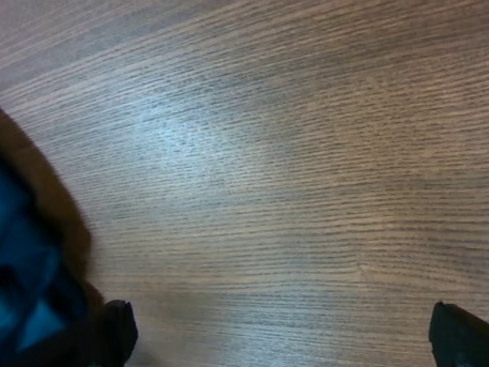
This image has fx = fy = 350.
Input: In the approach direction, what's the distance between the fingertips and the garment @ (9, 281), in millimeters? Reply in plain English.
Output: In the pointing direction, the distance still to close between the jaws and the garment @ (9, 281) is 108 mm.
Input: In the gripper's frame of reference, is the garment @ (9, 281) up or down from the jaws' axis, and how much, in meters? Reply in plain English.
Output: For the arm to point straight at the garment @ (9, 281), its up/down shift in the gripper's own frame is 0.077 m down.
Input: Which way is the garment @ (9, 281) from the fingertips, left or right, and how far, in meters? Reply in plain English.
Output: The lateral offset of the garment @ (9, 281) from the gripper fingertips is 0.180 m to the left.
